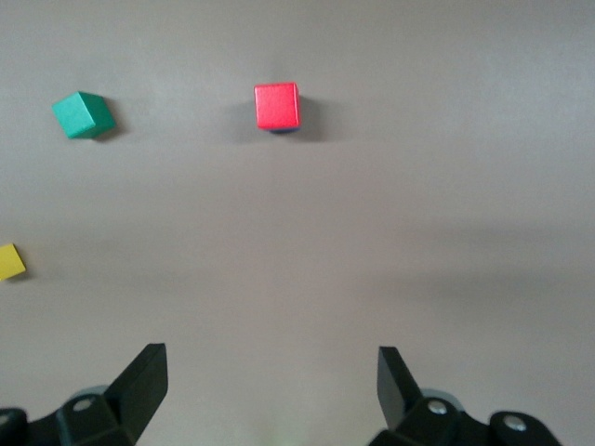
Looking at the red block, how wide is it? Answer in a sentence.

The real-world width of the red block is close to 2.0 inches.

How far away from the viewer does the red block sit? Answer in a sentence.

The image puts the red block at a depth of 16.7 inches.

